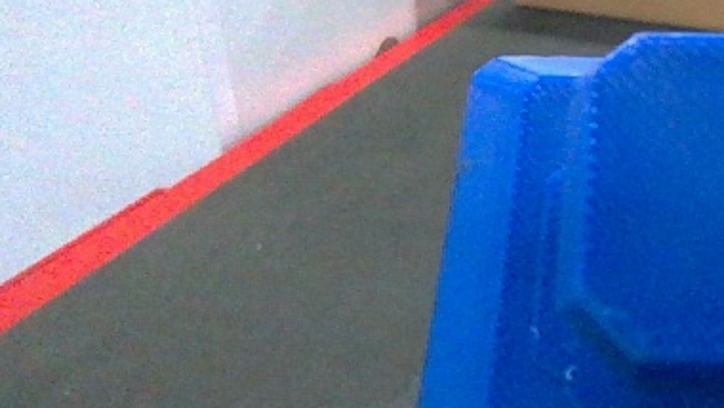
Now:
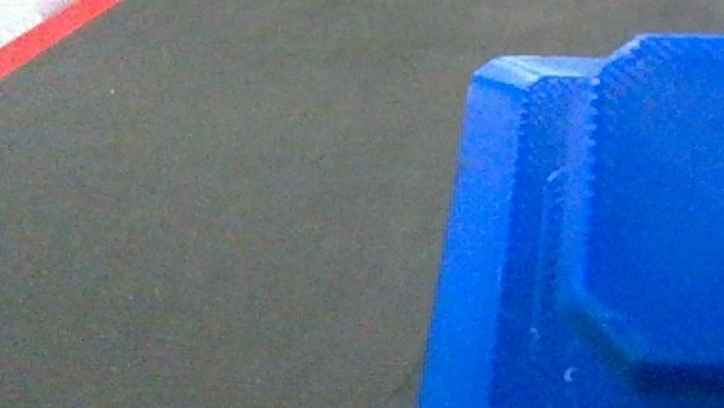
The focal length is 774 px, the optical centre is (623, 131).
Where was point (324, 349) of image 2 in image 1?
out of view
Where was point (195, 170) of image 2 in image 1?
[310, 350]
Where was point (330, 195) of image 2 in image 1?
out of view
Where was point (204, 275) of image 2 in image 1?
out of view
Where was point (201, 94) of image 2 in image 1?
[334, 256]
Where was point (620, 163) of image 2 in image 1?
moved
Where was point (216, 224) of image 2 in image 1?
out of view
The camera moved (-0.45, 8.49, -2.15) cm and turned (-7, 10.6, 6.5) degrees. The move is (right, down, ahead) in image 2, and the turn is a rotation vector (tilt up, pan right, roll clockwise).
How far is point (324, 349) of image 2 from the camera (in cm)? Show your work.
Same point in image 1: out of view, so can't triangulate
Depth ~ 36.8 cm
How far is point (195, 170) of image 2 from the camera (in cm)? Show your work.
Same point in image 1: (310, 350)
Lens distortion: small
Without the rotation = (310, 350) rotated by (7, -10.6, -6.5) degrees = (166, 311)
Shift in y = 311 - 170 = 141 px
Pixels from centre = 311 - 131 = 180 px
Depth = (focal length * move down - pixels from centre * move ahead) / shift = (774 * 8.49 - 180 * (-2.15)) / 141 = (6571.26 - (-387)) / 141 = 6958.26 / 141 = 49.3 cm
